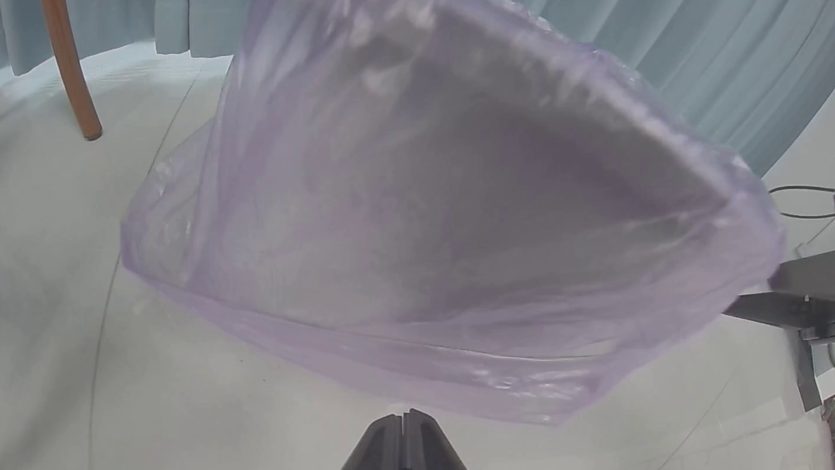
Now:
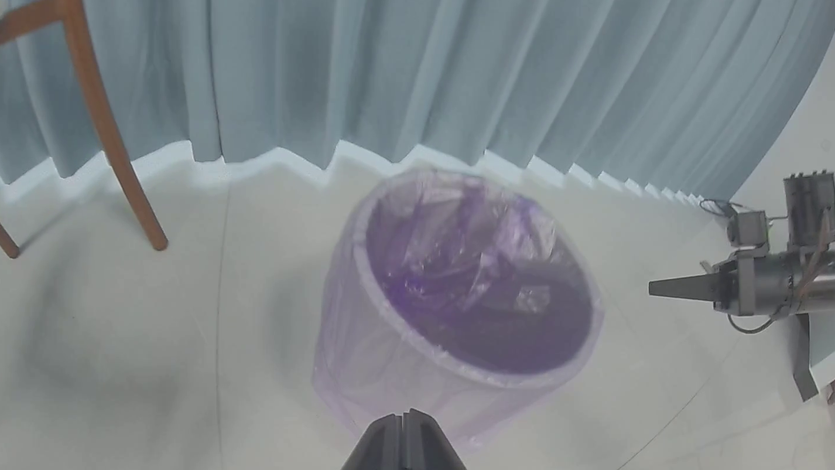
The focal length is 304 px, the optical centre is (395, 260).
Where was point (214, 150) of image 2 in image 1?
[179, 40]
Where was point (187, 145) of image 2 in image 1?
[153, 42]
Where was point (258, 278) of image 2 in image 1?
[199, 172]
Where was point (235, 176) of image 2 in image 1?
[200, 74]
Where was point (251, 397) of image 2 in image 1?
[150, 323]
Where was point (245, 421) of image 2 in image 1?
[135, 358]
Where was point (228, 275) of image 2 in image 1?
[162, 168]
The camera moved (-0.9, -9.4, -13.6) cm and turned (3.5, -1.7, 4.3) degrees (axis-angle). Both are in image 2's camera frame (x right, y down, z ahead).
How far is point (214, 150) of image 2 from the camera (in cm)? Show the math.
Match in image 1: (179, 40)
Lens distortion: too large to triangulate
Estimated depth ≈ 53.3 cm
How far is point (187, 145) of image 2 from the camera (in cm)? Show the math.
Match in image 1: (153, 42)
Lens distortion: too large to triangulate
Estimated depth ≈ 60.1 cm
